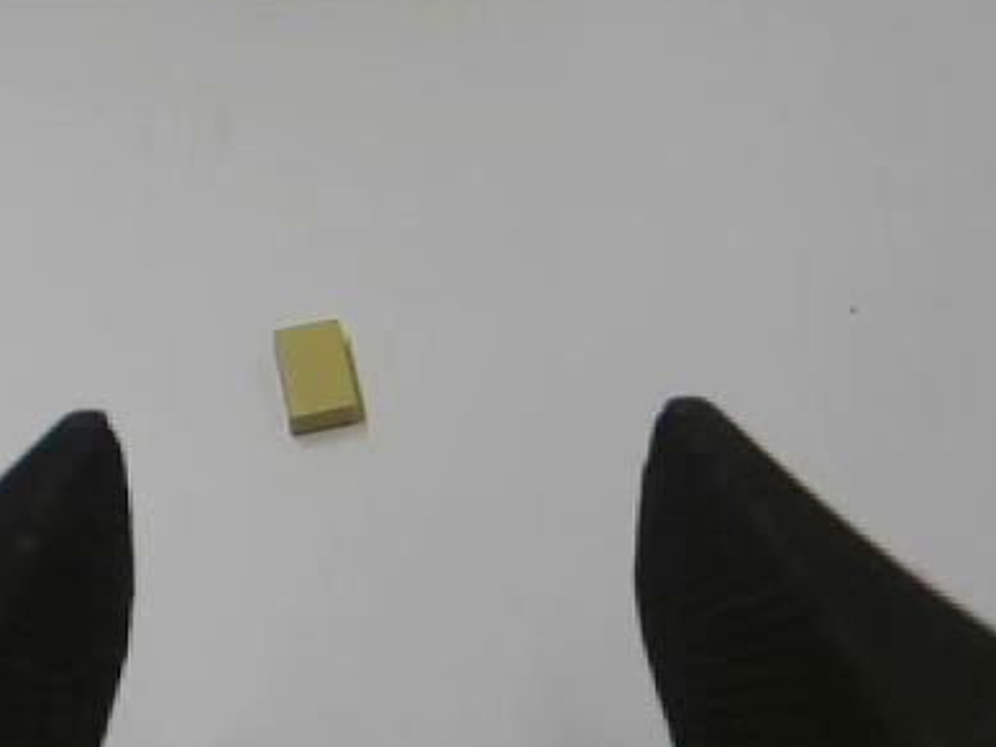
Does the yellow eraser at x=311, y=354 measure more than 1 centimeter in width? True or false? True
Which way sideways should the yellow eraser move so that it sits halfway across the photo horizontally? Right
